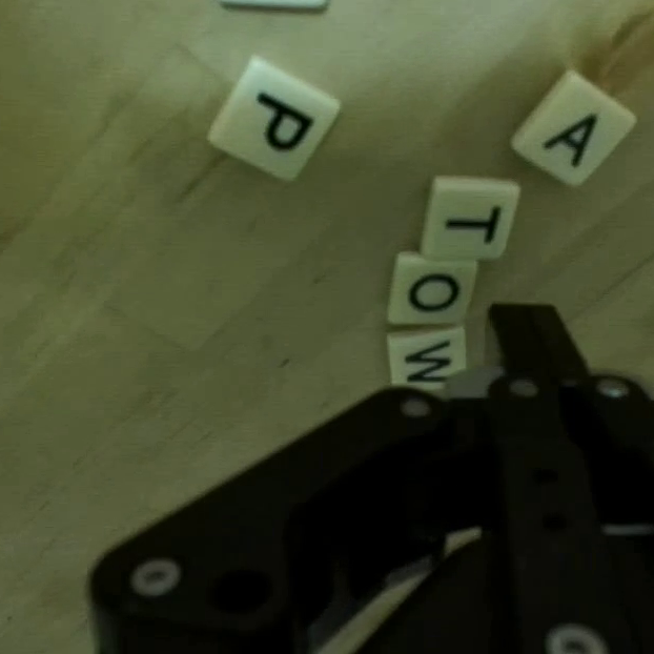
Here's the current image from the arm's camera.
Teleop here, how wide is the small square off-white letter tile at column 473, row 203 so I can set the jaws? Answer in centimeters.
2.0 centimeters
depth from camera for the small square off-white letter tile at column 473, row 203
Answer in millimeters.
164 millimeters
